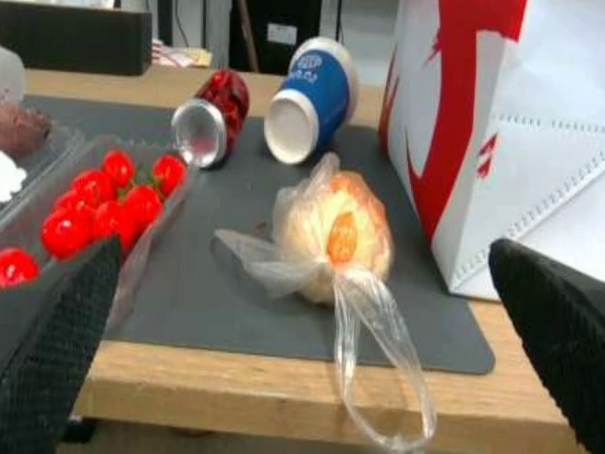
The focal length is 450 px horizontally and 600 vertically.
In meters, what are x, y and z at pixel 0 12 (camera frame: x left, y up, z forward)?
(0.483, 0.258, 0.674)

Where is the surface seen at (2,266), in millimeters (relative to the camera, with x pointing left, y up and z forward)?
(172, -17, 241)

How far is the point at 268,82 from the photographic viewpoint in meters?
0.791

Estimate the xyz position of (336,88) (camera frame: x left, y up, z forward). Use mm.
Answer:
(-37, 117, 512)

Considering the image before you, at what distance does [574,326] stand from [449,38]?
270 millimetres

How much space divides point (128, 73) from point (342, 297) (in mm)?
605

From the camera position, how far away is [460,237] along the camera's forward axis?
0.307 metres

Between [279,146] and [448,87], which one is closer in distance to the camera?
[448,87]

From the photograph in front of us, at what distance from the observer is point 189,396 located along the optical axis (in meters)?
0.234

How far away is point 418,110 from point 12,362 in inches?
14.14

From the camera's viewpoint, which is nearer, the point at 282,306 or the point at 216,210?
the point at 282,306

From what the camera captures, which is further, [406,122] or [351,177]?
[406,122]

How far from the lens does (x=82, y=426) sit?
110.6 centimetres

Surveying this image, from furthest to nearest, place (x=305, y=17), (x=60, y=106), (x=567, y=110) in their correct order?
(x=305, y=17)
(x=60, y=106)
(x=567, y=110)

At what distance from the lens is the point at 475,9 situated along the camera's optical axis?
0.982 feet

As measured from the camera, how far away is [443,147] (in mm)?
339

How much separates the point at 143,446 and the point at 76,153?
0.932m

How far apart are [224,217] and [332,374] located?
165 millimetres

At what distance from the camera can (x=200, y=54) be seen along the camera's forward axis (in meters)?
1.378

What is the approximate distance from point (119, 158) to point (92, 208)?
71 mm

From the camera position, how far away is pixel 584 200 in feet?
0.996

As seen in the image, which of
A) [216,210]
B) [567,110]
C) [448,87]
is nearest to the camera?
[567,110]

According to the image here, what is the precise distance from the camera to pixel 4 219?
28.2 centimetres
